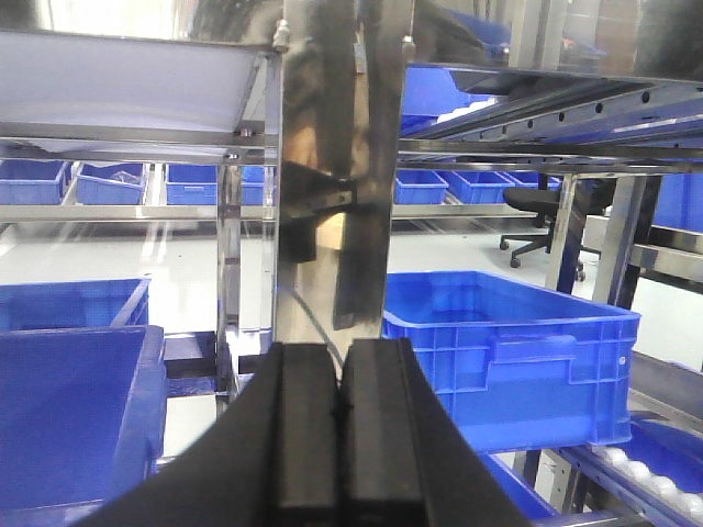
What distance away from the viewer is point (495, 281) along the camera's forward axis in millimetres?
986

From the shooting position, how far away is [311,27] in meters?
0.194

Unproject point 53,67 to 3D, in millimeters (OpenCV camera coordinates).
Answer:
(-141, -83, 265)

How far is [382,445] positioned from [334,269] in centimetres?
15.9

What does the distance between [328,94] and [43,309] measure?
793 millimetres

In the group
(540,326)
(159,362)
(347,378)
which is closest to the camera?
(347,378)

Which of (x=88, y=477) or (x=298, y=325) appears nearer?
(x=298, y=325)

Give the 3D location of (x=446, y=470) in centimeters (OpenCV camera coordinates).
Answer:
(1.5, 3.2, 7.6)

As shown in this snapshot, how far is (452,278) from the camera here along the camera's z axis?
1.039 meters

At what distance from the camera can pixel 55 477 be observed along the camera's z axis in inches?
20.31

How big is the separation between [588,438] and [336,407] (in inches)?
26.55

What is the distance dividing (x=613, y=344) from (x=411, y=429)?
0.661 m

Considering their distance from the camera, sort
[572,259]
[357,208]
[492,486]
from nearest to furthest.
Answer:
[492,486] → [357,208] → [572,259]

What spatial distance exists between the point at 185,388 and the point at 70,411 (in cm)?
43.7

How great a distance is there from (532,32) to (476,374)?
462mm

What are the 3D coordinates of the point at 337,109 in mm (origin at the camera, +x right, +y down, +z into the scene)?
(-2, -50, 208)

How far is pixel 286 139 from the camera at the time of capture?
0.753ft

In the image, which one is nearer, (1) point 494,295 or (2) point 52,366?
(2) point 52,366

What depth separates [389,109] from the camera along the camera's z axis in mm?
197

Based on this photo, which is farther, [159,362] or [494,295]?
[494,295]

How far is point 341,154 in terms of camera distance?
215 mm

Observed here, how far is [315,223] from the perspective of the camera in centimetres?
23.4

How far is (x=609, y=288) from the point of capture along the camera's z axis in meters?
0.955
